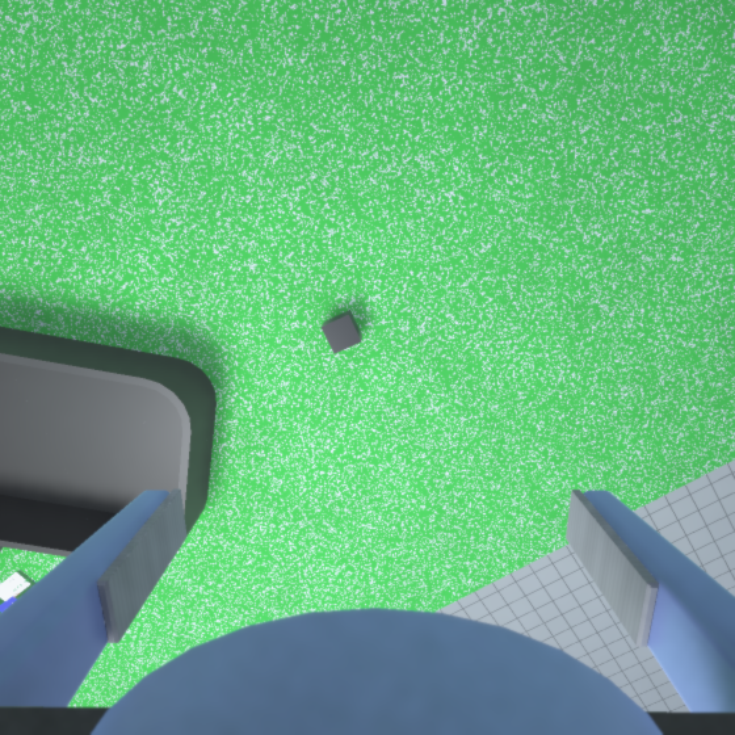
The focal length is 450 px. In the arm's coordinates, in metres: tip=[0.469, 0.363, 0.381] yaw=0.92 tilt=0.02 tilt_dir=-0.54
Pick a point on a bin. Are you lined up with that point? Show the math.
Bin: at (95, 436)
Going straight down, the gripper lands at: (373, 302)
Offset right in the image ≈ -0.271 m
Offset up in the image ≈ -0.130 m
Image right, in the arm's axes = (cos(yaw), sin(yaw)) = (cos(0.92), sin(0.92)) = (0.606, 0.796)
Image up, in the arm's axes = (-sin(yaw), cos(yaw)) = (-0.796, 0.606)
Move = offset right × image right + offset up × image up = -0.271 × (0.606, 0.796) + (-0.130) × (-0.796, 0.606) = (-0.061, -0.294) m
New position = tip + move = (0.469, 0.363) + (-0.061, -0.294) = (0.408, 0.069) m
Distance to move = √((-0.061)² + (-0.294)²) = 0.300 m
Lined up (within 0.02 m)? 0.300 ≥ 0.02, so no
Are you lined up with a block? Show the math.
Block: at (341, 331)
Going straight down, the gripper lands at: (373, 302)
Offset right in the image ≈ -0.027 m
Offset up in the image ≈ -0.021 m
Image right, in the arm's axes = (cos(yaw), sin(yaw)) = (cos(0.92), sin(0.92)) = (0.606, 0.796)
Image up, in the arm's axes = (-sin(yaw), cos(yaw)) = (-0.796, 0.606)
Move = offset right × image right + offset up × image up = -0.027 × (0.606, 0.796) + (-0.021) × (-0.796, 0.606) = (0.000, -0.034) m
New position = tip + move = (0.469, 0.363) + (0.000, -0.034) = (0.469, 0.329) m
Distance to move = √(0.000² + (-0.034)²) = 0.034 m
Lined up (within 0.02 m)? 0.034 ≥ 0.02, so no
